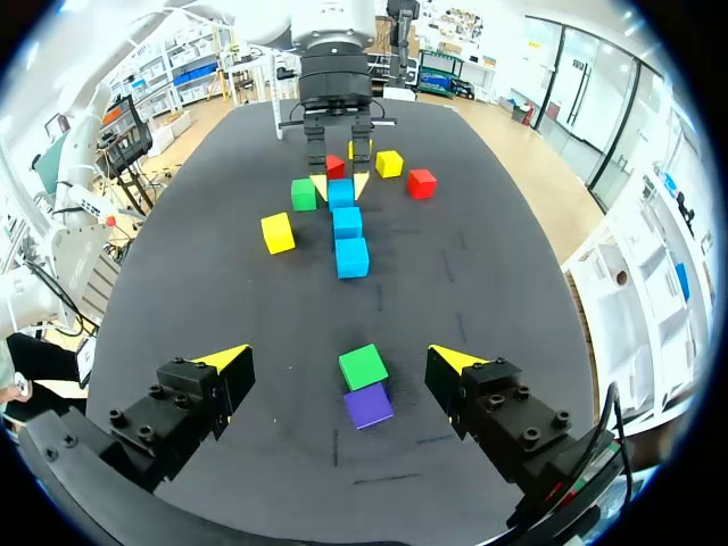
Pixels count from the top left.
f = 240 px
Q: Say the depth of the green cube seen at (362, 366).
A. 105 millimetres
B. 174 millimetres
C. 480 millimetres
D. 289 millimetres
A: B.
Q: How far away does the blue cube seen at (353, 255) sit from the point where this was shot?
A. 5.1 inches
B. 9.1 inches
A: B.
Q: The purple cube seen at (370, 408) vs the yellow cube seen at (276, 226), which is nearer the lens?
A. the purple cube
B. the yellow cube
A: A.
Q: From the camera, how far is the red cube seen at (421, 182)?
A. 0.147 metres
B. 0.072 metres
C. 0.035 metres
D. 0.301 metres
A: D.
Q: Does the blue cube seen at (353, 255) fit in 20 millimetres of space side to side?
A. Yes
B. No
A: B.
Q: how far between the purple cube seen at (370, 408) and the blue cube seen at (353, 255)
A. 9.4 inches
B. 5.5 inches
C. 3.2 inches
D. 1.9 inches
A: B.
